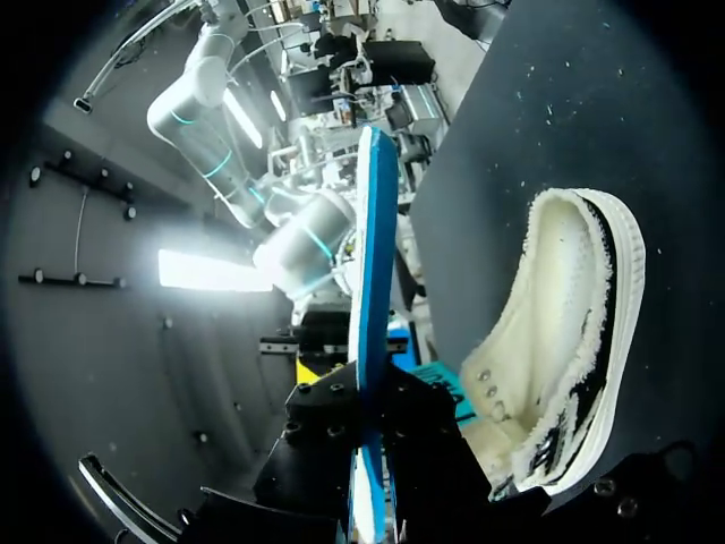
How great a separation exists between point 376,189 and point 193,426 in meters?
3.24

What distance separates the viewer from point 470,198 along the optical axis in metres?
0.28

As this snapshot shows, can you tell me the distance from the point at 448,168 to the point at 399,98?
72.96 inches

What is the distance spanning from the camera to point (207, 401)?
7.400 ft

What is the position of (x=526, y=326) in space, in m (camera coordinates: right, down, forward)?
(0.107, 0.033, 0.137)

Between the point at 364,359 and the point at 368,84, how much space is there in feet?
7.24

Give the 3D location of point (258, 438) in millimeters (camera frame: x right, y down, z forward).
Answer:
(-1897, 2718, 3099)

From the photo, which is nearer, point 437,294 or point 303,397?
point 303,397

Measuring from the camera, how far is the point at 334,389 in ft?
0.27

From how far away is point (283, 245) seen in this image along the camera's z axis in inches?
13.52

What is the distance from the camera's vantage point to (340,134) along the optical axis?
173.8 cm

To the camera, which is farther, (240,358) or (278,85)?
(278,85)

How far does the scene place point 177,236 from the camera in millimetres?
2054

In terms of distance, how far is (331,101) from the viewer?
1.76 metres

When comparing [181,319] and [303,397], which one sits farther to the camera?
[181,319]

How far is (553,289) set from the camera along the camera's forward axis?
0.13m

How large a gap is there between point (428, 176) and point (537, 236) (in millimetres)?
353

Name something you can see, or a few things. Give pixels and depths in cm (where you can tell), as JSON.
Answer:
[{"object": "insole", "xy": [375, 249], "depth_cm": 7.9}, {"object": "shoe", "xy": [565, 340]}]
